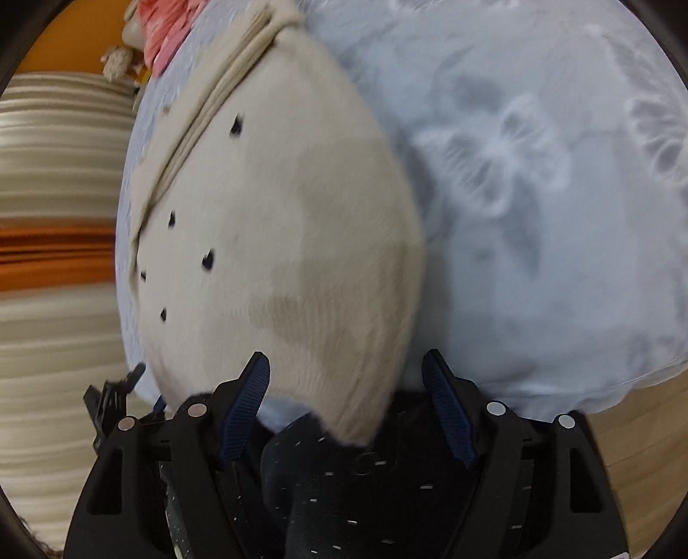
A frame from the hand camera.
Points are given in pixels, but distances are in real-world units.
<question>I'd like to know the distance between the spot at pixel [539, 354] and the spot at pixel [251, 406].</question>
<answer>0.118 m.</answer>
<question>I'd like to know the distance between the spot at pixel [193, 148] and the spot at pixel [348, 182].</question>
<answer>0.232 m.</answer>
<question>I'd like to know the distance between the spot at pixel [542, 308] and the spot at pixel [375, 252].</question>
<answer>0.078 m.</answer>
